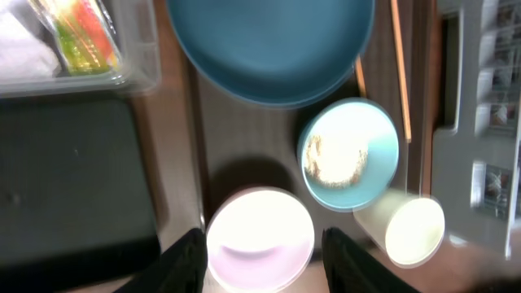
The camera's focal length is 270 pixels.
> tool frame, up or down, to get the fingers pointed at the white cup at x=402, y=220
down
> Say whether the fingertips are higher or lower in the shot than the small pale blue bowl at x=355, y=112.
lower
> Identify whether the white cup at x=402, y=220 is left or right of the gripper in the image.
right
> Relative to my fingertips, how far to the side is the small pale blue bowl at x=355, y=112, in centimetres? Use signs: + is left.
-10.7
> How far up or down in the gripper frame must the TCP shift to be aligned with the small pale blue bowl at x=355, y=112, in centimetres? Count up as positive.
-2.6
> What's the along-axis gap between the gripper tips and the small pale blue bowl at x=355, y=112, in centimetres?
22.1
